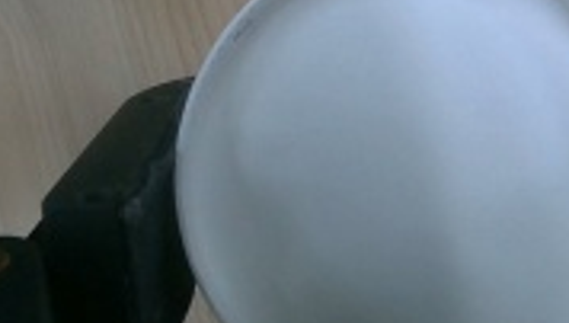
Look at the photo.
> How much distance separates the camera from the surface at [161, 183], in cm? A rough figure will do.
8
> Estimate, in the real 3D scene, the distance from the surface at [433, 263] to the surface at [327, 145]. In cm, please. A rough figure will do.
2
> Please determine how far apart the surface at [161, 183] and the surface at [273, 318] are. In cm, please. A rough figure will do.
2
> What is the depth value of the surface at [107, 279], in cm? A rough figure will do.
7
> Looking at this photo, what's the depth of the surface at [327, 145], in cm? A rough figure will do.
8
